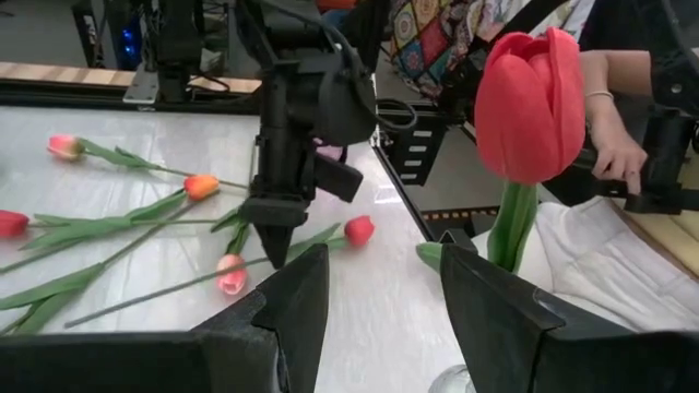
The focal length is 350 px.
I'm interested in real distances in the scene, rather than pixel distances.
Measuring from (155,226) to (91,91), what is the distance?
388mm

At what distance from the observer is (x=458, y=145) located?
276.2 centimetres

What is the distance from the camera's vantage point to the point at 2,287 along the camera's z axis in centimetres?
34.7

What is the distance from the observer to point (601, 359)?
4.7cm

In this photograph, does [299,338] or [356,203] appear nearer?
[299,338]

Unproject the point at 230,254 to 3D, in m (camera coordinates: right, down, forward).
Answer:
(-0.136, 0.061, 0.395)

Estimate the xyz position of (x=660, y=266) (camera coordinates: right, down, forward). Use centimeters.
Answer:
(48.3, 10.5, 55.0)

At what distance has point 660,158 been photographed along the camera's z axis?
489mm

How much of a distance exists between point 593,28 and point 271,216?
2.350 m

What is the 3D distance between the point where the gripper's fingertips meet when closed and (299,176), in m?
0.261

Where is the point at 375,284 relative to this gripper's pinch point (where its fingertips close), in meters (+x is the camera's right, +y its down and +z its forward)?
(0.017, 0.085, 0.327)

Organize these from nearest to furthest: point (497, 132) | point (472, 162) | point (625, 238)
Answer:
point (497, 132) < point (625, 238) < point (472, 162)

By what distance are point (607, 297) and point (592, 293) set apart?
0.071ft

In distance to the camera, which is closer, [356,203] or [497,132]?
[497,132]

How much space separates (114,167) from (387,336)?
45.2 centimetres

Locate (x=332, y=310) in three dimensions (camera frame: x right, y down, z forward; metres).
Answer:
(-0.023, 0.124, 0.396)

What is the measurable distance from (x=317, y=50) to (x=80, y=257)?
1.123ft

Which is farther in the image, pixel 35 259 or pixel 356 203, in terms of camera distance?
pixel 356 203

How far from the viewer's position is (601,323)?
6.0 cm

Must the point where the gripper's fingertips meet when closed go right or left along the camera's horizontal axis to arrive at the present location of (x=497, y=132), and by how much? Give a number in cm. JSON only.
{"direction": "right", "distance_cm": 3.4}

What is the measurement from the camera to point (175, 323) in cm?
35.0

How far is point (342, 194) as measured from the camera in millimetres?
389

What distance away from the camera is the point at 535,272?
671 millimetres

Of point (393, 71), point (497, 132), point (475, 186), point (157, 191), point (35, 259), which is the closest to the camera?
point (497, 132)

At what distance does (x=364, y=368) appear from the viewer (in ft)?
1.153

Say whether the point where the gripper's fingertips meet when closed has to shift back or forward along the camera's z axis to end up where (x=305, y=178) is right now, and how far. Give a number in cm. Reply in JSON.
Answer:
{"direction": "forward", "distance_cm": 25.0}

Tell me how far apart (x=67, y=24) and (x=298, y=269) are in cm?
431.3
